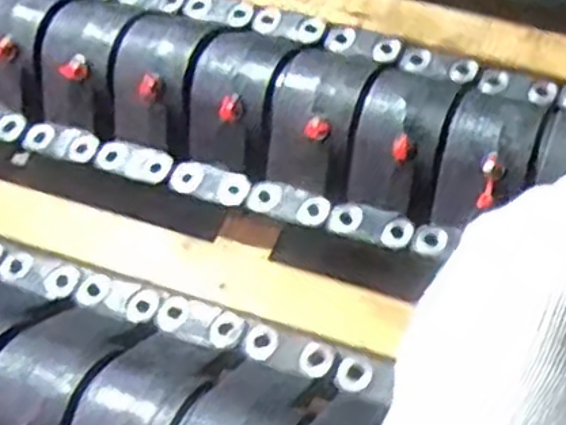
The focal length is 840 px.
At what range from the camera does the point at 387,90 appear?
774 mm

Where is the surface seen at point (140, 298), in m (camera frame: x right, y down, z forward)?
(-0.125, 0.079, 0.795)

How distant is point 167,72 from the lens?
85.4 centimetres

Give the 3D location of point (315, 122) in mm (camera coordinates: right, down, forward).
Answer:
(33, -82, 790)

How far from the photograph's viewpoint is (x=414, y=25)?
935 millimetres

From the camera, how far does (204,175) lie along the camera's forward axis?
0.875 m

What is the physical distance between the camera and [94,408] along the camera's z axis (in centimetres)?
67.6

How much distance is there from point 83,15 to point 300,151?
280 millimetres

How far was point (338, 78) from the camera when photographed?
790 mm

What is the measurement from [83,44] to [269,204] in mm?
248

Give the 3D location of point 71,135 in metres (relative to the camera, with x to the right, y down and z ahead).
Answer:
(-0.214, -0.078, 0.932)

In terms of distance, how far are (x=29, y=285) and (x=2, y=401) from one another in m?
0.174

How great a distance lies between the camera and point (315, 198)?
80.9 cm

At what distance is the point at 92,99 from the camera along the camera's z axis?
0.905 meters

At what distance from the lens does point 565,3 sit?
887 millimetres
